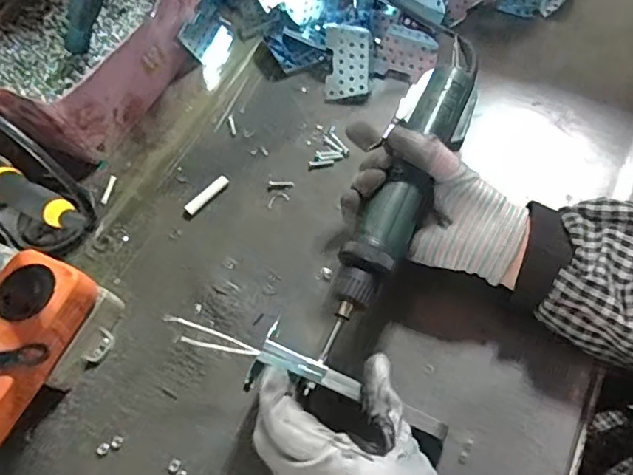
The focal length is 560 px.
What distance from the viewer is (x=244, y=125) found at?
1.858 ft

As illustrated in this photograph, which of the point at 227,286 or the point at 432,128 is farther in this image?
the point at 227,286

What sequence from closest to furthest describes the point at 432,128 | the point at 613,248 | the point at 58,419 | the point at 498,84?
1. the point at 613,248
2. the point at 432,128
3. the point at 58,419
4. the point at 498,84

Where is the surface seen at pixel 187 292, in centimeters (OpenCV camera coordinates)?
(-10.3, 4.4, 48.7)

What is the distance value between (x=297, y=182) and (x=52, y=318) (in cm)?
21.6

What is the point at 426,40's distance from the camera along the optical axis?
55.0 centimetres

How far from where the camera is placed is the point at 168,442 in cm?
43.8

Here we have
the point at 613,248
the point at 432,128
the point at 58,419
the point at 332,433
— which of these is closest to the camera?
the point at 332,433

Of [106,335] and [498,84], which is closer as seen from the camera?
[106,335]

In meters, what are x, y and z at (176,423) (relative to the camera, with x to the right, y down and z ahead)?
(-0.099, 0.134, 0.443)

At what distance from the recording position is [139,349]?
474 millimetres

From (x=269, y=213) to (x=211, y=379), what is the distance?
14.5 centimetres

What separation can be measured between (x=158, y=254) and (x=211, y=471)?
0.605 feet

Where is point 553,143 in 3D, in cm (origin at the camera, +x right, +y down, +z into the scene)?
(23.2, -9.2, 52.1)

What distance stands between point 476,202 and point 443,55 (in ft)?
0.716

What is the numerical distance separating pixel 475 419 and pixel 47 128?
44.3 cm

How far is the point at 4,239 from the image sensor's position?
1.714ft

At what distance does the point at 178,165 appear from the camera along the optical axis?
556 mm

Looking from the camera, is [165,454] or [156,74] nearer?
[165,454]

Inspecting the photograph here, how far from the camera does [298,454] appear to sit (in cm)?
32.3

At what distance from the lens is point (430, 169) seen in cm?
39.7

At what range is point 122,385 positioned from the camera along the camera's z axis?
0.465 m

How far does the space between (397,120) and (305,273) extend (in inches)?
5.76
